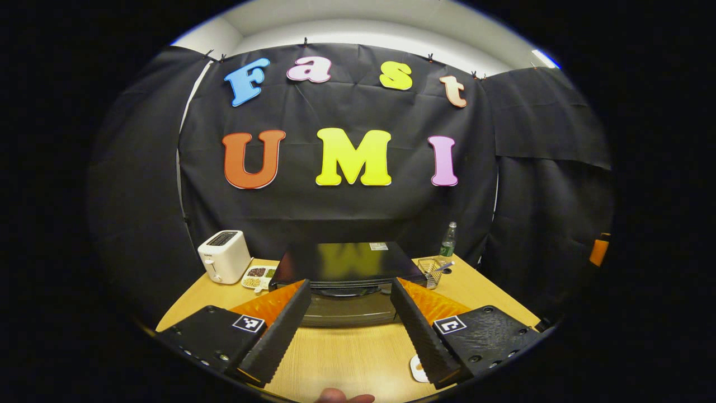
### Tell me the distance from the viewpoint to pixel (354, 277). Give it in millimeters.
325 millimeters

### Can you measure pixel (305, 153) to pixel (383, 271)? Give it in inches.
24.0 inches

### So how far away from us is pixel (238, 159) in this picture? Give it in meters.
0.642 meters

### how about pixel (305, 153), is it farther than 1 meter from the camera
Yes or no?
No

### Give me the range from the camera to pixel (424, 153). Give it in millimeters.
770 millimeters

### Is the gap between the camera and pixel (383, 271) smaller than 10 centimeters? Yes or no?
No

